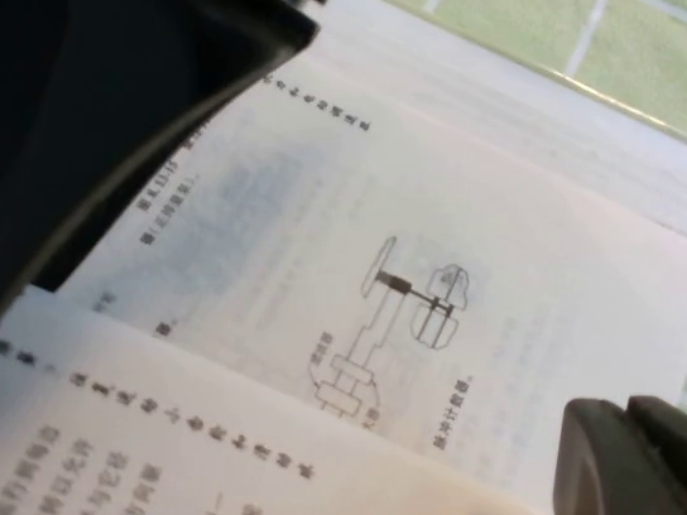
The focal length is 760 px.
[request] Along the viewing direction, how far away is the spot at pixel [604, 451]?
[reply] roughly 9.4 cm
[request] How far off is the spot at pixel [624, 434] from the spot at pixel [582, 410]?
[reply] roughly 1.0 cm
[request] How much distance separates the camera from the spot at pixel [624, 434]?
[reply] roughly 9.7 cm
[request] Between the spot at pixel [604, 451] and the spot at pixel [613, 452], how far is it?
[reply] roughly 0.1 cm
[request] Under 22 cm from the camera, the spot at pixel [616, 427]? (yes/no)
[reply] yes
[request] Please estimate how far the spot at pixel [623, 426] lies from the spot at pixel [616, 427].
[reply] roughly 0.1 cm
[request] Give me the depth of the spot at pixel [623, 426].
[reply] roughly 10.0 cm
